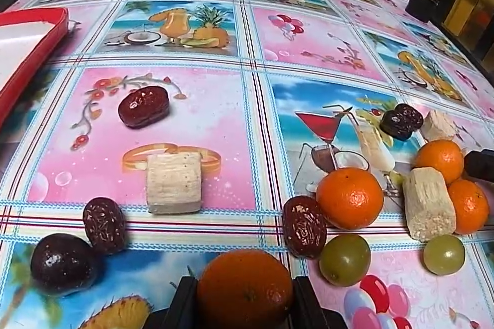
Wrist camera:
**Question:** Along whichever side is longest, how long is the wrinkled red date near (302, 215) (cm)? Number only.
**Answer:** 2.9

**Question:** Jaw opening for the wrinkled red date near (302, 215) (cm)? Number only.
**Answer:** 2.0

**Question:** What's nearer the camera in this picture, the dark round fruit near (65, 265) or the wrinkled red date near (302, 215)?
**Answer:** dark round fruit

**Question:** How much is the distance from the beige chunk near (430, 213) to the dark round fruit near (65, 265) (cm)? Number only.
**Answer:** 18.1

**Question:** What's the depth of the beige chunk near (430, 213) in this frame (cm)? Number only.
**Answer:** 15.1

